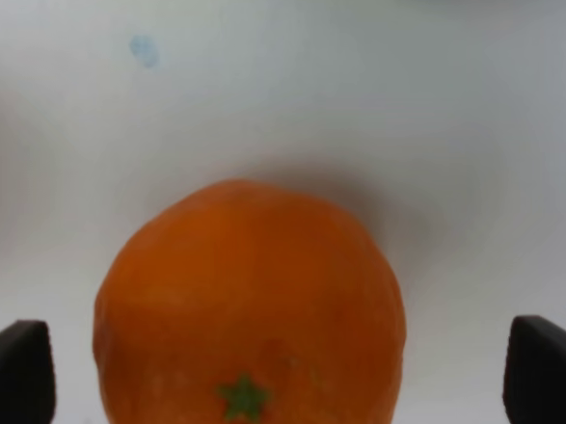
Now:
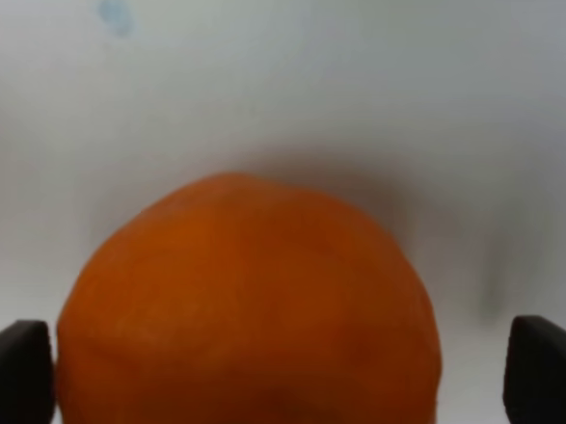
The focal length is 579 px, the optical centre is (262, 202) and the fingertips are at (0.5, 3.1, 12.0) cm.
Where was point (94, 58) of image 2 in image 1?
[124, 85]
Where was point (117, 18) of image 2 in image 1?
[145, 53]
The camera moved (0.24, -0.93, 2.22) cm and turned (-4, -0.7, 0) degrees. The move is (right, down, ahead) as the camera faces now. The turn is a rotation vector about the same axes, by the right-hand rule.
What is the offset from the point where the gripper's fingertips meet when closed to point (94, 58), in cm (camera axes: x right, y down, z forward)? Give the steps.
Match in image 1: (124, 85)
Lens distortion: small
Corrected for the turn = (124, 85) rotated by (4, 0.7, 0) degrees = (129, 43)
Shift in x = 129 - 94 = 35 px
Pixels from centre = 129 - 262 = -133 px
Depth = (focal length × move right - pixels from centre × move ahead) / shift = (579 × 0.24 - (-133) × 2.22) / 35 = (138.96 - (-295.26)) / 35 = 434.22 / 35 = 12.4 cm
Right of the camera = (x - centre x) × depth / focal length = (94 - 262) × 12.4 / 579 = -3.6 cm
Down from the camera = (y - centre y) × depth / focal length = (58 - 202) × 12.4 / 579 = -3.1 cm
Offset = (right, down, depth) - fingertips = (-3.6, -3.1, 12.4) - (0.5, 3.1, 12.0) = (-4.1, -6.2, 0.4) cm
Between the fingers? no
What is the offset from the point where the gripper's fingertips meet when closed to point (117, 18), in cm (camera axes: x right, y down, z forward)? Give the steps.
Match in image 1: (145, 53)
Lens distortion: small
Corrected for the turn = (145, 53) rotated by (4, 0.7, 0) degrees = (150, 9)
Shift in x = 150 - 117 = 33 px
Pixels from centre = 150 - 262 = -112 px
Depth = (focal length × move right - pixels from centre × move ahead) / shift = (579 × 0.24 - (-112) × 2.22) / 33 = (138.96 - (-248.64)) / 33 = 387.6 / 33 = 11.7 cm
Right of the camera = (x - centre x) × depth / focal length = (117 - 262) × 11.7 / 579 = -2.9 cm
Down from the camera = (y - centre y) × depth / focal length = (18 - 202) × 11.7 / 579 = -3.7 cm
Offset = (right, down, depth) - fingertips = (-2.9, -3.7, 11.7) - (0.5, 3.1, 12.0) = (-3.4, -6.8, -0.3) cm
Between the fingers? no
